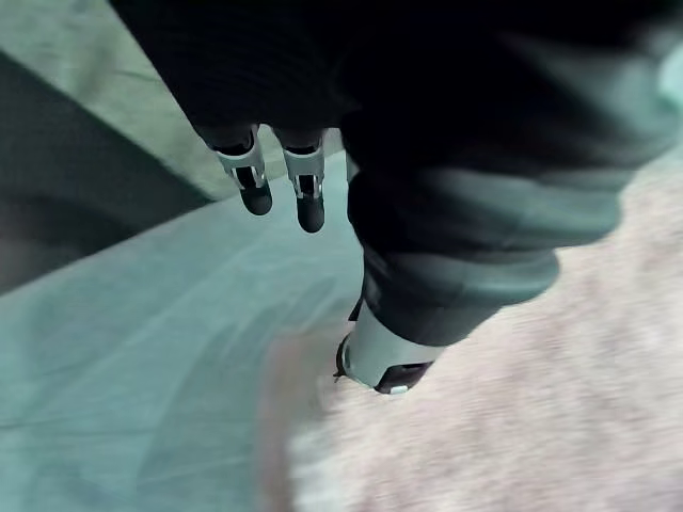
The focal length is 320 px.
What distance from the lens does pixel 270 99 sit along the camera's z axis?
0.074 m

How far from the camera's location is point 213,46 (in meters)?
0.062

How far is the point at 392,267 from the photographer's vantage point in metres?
0.076

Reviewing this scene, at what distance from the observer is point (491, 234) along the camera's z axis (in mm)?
64

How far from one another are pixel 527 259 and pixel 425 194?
0.098 feet

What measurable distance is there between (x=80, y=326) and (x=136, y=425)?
107 mm

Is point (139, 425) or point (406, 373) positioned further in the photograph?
point (139, 425)

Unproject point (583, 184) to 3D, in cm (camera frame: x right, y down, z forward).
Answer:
(4.4, -1.5, 6.0)

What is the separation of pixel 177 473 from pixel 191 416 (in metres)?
0.036

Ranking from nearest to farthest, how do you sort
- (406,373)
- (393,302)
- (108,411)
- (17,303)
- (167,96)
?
(393,302), (406,373), (167,96), (108,411), (17,303)

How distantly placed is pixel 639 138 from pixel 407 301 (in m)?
0.054

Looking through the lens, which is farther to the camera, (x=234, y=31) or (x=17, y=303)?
(x=17, y=303)

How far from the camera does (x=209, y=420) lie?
0.689ft

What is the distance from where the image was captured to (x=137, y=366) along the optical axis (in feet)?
0.793

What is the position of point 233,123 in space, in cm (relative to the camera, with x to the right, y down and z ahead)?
(-3.1, -3.7, 8.4)

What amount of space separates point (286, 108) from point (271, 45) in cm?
1.5

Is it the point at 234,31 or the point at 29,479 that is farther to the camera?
the point at 29,479

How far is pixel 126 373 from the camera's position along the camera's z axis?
24.4 cm

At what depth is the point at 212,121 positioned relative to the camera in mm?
85

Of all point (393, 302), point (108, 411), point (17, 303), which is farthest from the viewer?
point (17, 303)

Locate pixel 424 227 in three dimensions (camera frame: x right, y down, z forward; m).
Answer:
(0.015, -0.008, 0.065)

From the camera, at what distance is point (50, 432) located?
0.260 metres

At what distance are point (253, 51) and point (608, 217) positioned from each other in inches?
3.13
